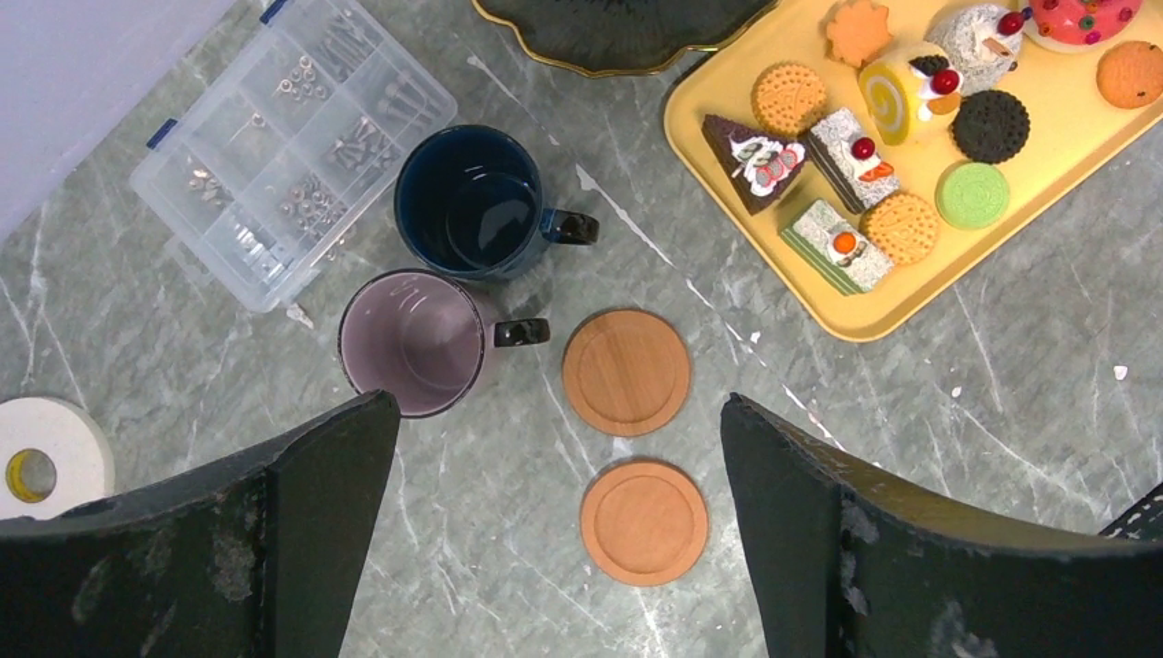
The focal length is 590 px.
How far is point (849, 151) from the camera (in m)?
0.370
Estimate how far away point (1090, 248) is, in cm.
39.8
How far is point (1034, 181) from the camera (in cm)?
39.8
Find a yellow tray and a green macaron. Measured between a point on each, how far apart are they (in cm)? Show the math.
Yellow tray: pixel (1084, 130), depth ≈ 39.5 cm
Green macaron: pixel (971, 188), depth ≈ 39.6 cm
Offset across the image ≈ 8.5 cm
Depth offset = 39.6 - 39.5 = 0.1 cm
Distance = sqrt(offset across the image^2 + depth offset^2) = sqrt(8.5^2 + 0.1^2) = 8.5 cm
